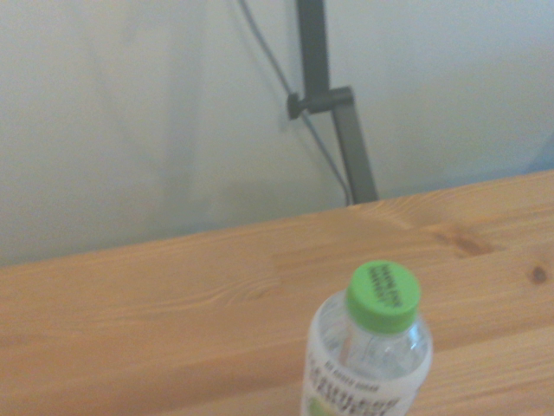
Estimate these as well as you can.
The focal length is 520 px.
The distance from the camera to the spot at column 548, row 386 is 0.390 metres.
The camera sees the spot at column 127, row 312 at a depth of 0.433 metres.
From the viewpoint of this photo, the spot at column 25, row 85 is 0.653 metres away.
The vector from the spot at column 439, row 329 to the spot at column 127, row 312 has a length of 0.253 metres.
